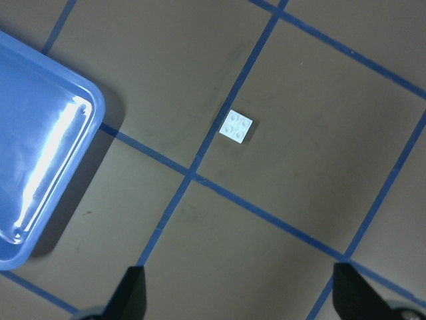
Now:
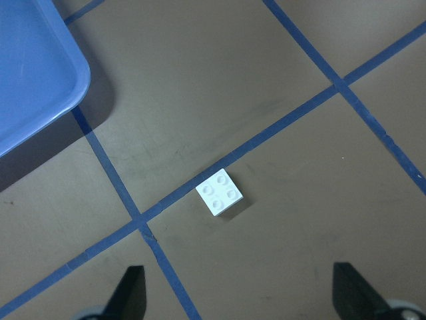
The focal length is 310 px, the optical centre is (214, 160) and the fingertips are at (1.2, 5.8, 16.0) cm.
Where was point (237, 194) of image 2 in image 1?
[248, 121]
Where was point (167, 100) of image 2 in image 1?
[162, 81]
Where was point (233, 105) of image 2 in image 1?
[212, 62]
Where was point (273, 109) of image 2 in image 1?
[240, 51]
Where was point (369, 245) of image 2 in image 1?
[340, 111]
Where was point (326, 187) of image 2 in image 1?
[299, 88]
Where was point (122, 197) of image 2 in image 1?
[169, 165]
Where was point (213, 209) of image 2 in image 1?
[238, 139]
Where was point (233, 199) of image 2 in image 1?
[248, 125]
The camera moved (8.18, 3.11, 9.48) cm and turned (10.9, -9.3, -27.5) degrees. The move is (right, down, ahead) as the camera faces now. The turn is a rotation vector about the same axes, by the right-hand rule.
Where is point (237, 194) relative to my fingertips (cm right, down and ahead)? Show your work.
Same point in image 1: (248, 121)
Lens distortion: small
Without the rotation = (248, 121) rotated by (-10.9, 9.3, 27.5) degrees = (299, 211)
Parallax in x = 299 - 237 = 62 px
Pixels from centre = 299 - 214 = 85 px
Depth = (focal length × move right - pixels from centre × move ahead) / parallax = (310 × 8.18 - 85 × 9.48) / 62 = (2535.8 - 805.8) / 62 = 1730 / 62 = 27.9 cm
Right of the camera = (x - centre x) × depth / focal length = (237 - 214) × 27.9 / 310 = 2.1 cm
Down from the camera = (y - centre y) × depth / focal length = (194 - 160) × 27.9 / 310 = 3.1 cm
Offset = (right, down, depth) - fingertips = (2.1, 3.1, 27.9) - (1.2, 5.8, 16.0) = (0.9, -2.7, 11.9) cm
Between the fingers? no
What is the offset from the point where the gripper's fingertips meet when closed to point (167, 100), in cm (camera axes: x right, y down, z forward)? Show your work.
Same point in image 1: (162, 81)
Lens distortion: small
Without the rotation = (162, 81) rotated by (-10.9, 9.3, 27.5) degrees = (239, 137)
Parallax in x = 239 - 167 = 72 px
Pixels from centre = 239 - 214 = 25 px
Depth = (focal length × move right - pixels from centre × move ahead) / parallax = (310 × 8.18 - 25 × 9.48) / 72 = (2535.8 - 237) / 72 = 2298.8 / 72 = 31.9 cm
Right of the camera = (x - centre x) × depth / focal length = (167 - 214) × 31.9 / 310 = -4.8 cm
Down from the camera = (y - centre y) × depth / focal length = (100 - 160) × 31.9 / 310 = -6.2 cm
Offset = (right, down, depth) - fingertips = (-4.8, -6.2, 31.9) - (1.2, 5.8, 16.0) = (-6.0, -12.0, 15.9) cm
Between the fingers? no
